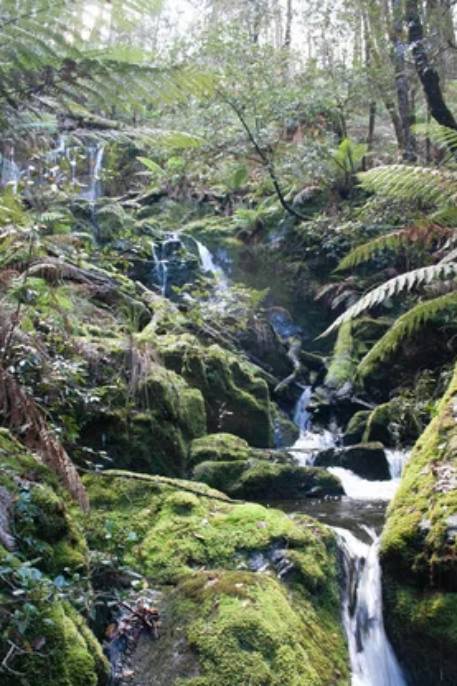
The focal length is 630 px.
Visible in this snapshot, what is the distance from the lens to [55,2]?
2.48 m

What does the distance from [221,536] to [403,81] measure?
983 cm

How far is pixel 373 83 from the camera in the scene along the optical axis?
13095mm

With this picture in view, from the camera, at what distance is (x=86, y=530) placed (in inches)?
157

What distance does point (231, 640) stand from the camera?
3.22 m

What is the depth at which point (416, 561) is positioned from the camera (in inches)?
171

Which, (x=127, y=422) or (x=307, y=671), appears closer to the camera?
(x=307, y=671)

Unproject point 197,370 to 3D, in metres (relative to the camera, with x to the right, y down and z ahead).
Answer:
(-0.41, 0.36, 8.32)

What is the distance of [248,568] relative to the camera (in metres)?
4.01

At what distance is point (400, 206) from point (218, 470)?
548 centimetres

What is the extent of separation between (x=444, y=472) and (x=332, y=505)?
2375 mm

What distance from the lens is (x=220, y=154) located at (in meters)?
12.7

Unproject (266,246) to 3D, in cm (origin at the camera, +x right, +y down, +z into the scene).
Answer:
(87, -219, 1463)

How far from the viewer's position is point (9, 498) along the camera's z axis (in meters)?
3.16

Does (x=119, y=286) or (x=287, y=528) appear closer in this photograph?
(x=287, y=528)

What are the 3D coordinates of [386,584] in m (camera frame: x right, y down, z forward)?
(1.15, 1.75, 4.44)

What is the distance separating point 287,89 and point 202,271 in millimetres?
3857

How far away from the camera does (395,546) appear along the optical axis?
448cm

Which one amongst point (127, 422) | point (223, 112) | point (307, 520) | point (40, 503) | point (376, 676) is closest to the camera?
point (40, 503)

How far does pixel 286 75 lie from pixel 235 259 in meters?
4.02

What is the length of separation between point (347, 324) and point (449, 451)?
24.8 feet

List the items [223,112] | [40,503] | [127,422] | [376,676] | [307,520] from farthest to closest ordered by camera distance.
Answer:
[223,112], [127,422], [307,520], [376,676], [40,503]

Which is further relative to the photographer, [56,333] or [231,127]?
[231,127]
